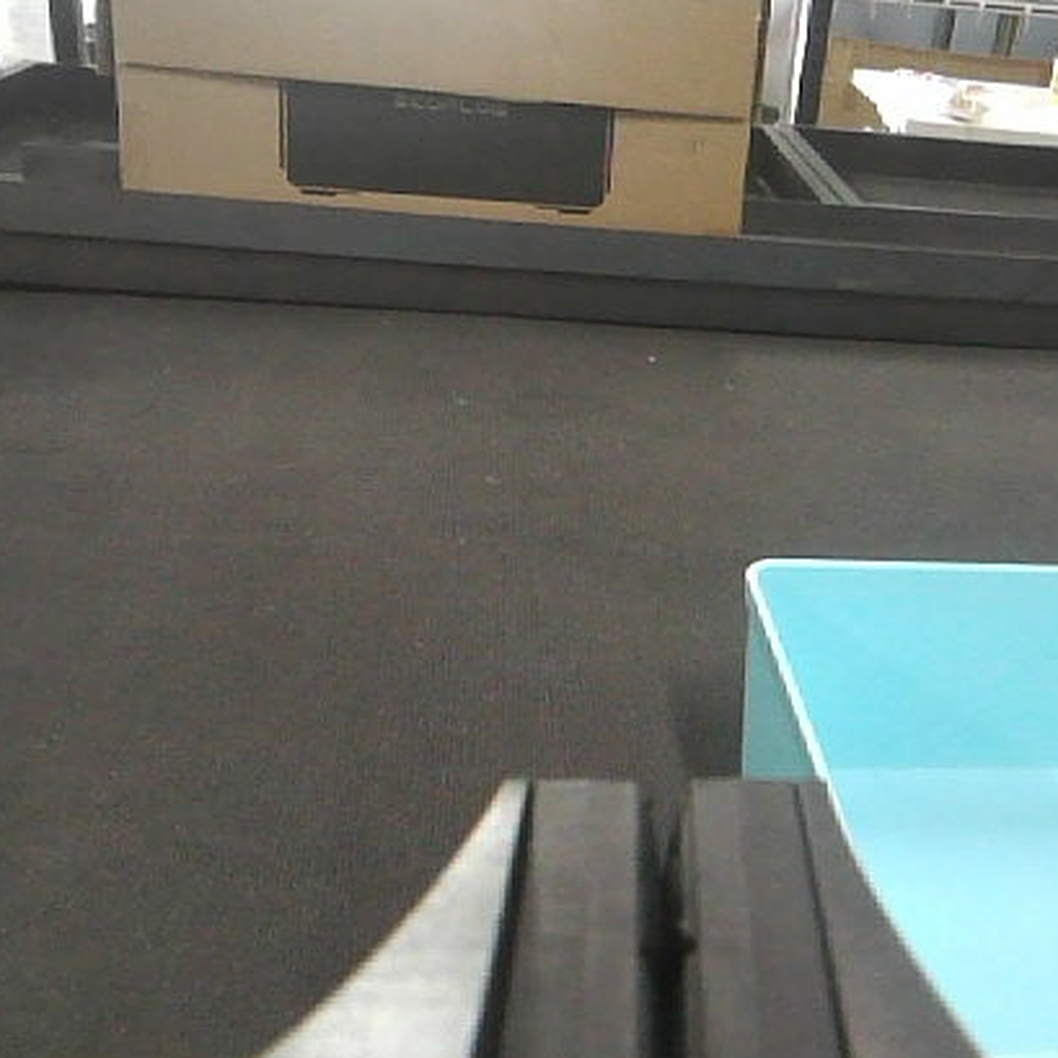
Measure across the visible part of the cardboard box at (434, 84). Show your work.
Physical size ≈ 45.2 cm
Opposite edges: (120, 84), (754, 84)
Apparent size = 754 - 120 = 634 px
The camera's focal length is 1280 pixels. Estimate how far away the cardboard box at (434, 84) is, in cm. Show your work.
Distance from the camera = focal length · physical size / apparent size = 1280 · 45.2 / 634 = 91.3 cm
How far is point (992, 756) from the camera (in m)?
0.560
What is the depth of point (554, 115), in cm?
94.9
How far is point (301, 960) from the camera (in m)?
0.438
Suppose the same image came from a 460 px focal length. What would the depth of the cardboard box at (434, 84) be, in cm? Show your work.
Distance from the camera = focal length · physical size / apparent size = 460 · 45.2 / 634 = 32.8 cm
